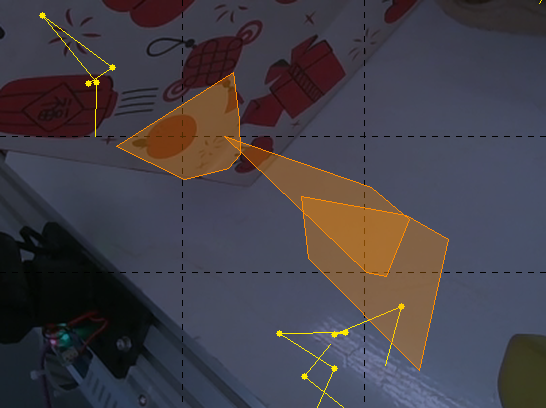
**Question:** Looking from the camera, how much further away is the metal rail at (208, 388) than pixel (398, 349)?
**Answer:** The metal rail at (208, 388) is 8.9 centimetres farther back.

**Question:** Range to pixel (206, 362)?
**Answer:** It's roughly 42.4 centimetres from the lens.

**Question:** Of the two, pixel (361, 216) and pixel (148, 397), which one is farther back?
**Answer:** Pixel (148, 397) lies farther out.

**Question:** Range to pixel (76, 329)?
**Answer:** 49.9 centimetres.

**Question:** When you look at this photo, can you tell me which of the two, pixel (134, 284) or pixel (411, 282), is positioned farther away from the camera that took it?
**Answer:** I think pixel (134, 284).

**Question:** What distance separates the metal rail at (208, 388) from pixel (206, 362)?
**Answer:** Estimated: 1.9 centimetres.

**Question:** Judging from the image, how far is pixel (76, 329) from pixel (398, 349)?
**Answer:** Approximately 31.3 centimetres.

